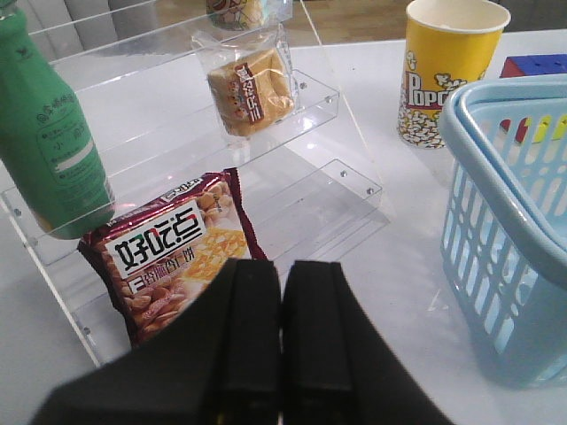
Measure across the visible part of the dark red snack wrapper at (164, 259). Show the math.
True size ≈ 13.6 cm
Opposite edges: (108, 291), (246, 214)
Size in the image = √((246 − 108)² + (291 − 214)²) = 158 px
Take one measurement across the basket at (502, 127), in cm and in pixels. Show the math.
True size ≈ 26.1 cm
Opposite edges: (502, 79), (502, 378)
Size in the image = 378 − 79 = 299 px
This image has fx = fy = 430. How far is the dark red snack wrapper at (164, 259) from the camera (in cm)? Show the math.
Depth = focal length × true size ÷ size in the image = 430 × 13.6 ÷ 158 = 37.0 cm
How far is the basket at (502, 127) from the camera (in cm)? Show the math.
Depth = focal length × true size ÷ size in the image = 430 × 26.1 ÷ 299 = 37.5 cm
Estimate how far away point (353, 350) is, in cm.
8.1
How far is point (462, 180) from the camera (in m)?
0.377
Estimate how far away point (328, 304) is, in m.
0.095
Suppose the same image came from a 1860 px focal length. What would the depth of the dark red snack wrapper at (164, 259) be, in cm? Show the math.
Depth = focal length × true size ÷ size in the image = 1860 × 13.6 ÷ 158 = 160.1 cm
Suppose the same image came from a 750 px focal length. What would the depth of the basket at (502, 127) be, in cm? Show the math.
Depth = focal length × true size ÷ size in the image = 750 × 26.1 ÷ 299 = 65.5 cm
